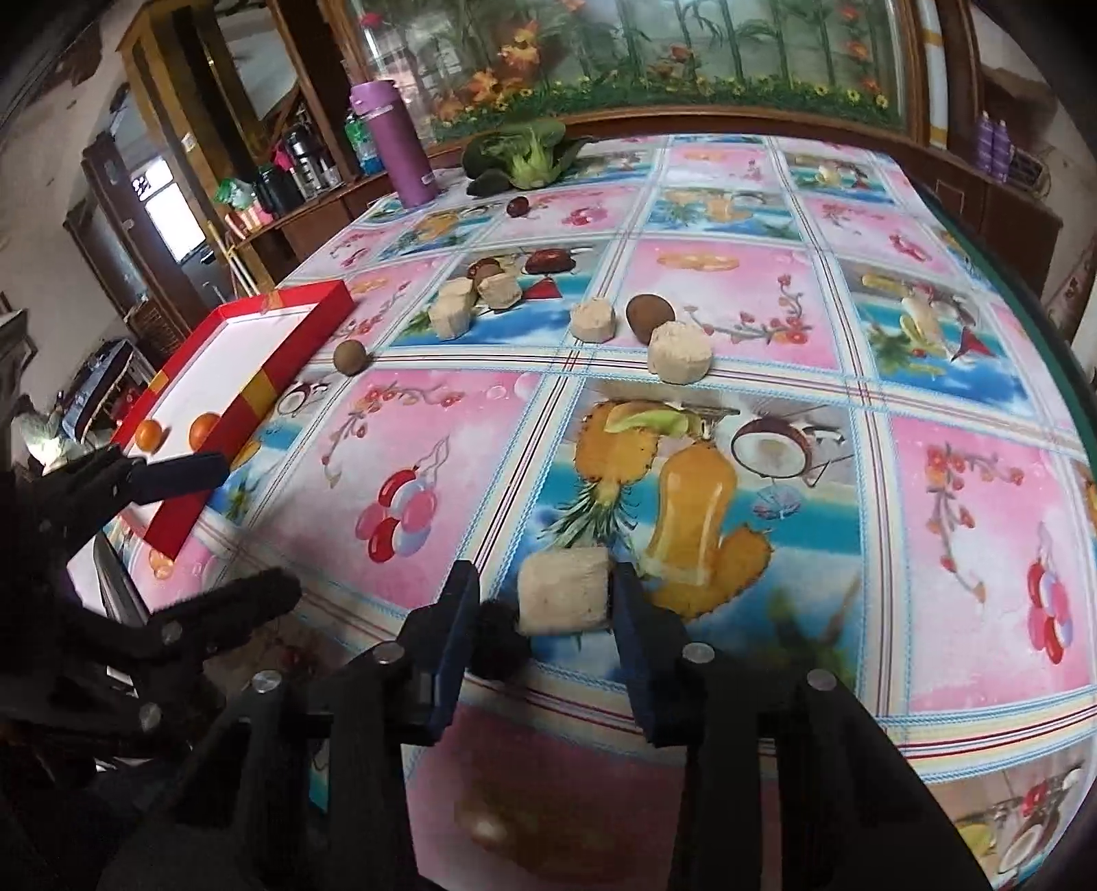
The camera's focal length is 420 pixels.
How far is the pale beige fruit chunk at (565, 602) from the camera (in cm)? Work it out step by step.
True size ≈ 2.6 cm
Opposite edges: (563, 547), (567, 634)
Size in the image = √((567 − 563)² + (634 − 547)²) = 87 px
Distance from the camera = focal length × true size / size in the image = 420 × 2.6 / 87 = 12.6 cm
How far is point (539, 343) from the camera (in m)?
0.22
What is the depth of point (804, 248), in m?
0.23
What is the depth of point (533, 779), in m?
0.10
